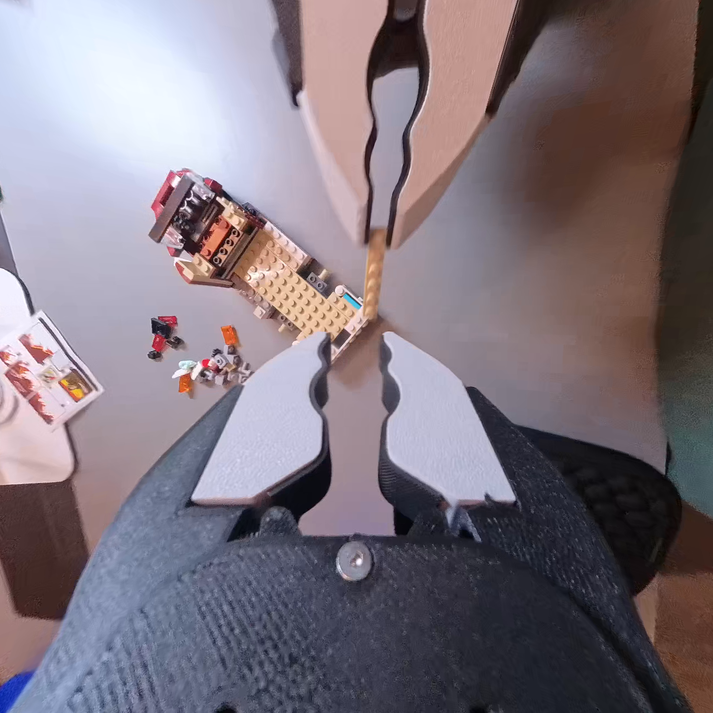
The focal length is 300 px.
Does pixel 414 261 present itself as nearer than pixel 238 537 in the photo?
No

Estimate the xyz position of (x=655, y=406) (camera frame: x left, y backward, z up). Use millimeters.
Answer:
(-225, -225, -37)

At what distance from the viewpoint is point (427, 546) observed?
0.170ft

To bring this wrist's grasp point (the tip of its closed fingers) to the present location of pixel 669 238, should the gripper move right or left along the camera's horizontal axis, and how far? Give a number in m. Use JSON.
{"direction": "right", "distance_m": 0.209}

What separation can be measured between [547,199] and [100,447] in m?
0.465

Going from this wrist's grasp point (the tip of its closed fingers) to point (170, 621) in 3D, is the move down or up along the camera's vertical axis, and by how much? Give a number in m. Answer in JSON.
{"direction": "down", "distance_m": 0.047}

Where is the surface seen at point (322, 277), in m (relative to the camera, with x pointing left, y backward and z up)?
(0.027, -0.239, 0.063)

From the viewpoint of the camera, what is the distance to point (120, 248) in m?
0.272

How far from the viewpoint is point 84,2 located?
0.785 ft

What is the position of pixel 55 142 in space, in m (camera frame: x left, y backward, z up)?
(0.265, -0.264, 0.189)

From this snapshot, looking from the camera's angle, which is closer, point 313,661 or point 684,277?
point 313,661

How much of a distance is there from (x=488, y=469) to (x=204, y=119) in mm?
316

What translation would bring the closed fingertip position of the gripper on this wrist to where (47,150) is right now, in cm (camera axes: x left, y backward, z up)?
(27.4, -12.2, 17.4)

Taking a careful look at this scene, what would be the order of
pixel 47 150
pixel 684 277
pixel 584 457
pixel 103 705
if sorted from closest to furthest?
1. pixel 103 705
2. pixel 684 277
3. pixel 584 457
4. pixel 47 150

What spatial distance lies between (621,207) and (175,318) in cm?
36.2

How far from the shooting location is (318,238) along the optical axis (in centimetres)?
24.4

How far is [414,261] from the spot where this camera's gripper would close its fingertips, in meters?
0.121

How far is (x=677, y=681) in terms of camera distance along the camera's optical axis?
3.407 ft

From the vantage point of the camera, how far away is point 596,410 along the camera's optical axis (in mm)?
232

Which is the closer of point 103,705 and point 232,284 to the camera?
point 103,705

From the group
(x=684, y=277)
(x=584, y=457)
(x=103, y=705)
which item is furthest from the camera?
(x=584, y=457)

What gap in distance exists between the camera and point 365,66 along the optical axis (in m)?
0.096

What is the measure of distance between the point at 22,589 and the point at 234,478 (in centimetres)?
54.6

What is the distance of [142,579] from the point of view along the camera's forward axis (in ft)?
0.166

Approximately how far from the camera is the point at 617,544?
0.745 feet

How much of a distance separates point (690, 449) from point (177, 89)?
47.3cm

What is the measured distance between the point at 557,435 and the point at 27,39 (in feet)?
1.798
